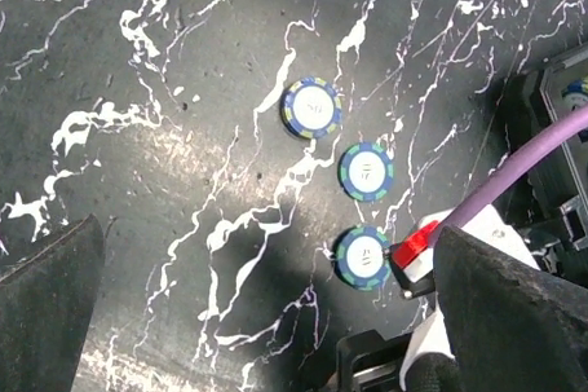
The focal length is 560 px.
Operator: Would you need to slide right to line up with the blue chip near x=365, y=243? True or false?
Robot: True
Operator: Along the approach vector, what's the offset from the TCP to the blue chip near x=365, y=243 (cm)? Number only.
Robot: 11.8
